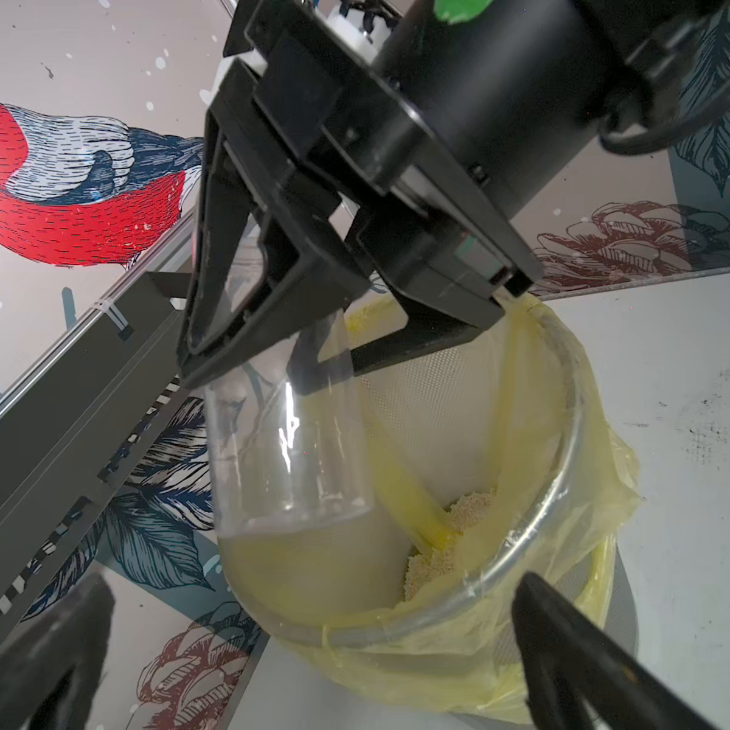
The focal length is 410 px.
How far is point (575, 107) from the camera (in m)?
0.090
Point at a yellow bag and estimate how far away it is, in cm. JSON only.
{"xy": [455, 442], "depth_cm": 44.3}
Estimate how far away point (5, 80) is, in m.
0.439
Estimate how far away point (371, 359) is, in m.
0.158
